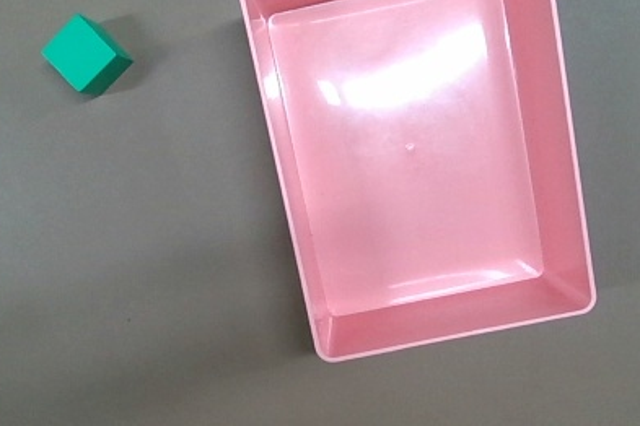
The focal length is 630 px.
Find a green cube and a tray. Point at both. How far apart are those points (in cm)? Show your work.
Green cube: pixel (83, 52), depth: about 55.2 cm
Tray: pixel (409, 60), depth: about 59.4 cm
Gap across the image: about 29.2 cm
Depth gap = 59.4 - 55.2 = 4.2 cm
Straight-line distance = sqrt(gap across the image^2 + depth gap^2) = sqrt(29.2^2 + 4.2^2) = 29.5 cm
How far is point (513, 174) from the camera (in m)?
0.611
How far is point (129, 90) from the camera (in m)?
0.608
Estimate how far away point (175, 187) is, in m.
0.624
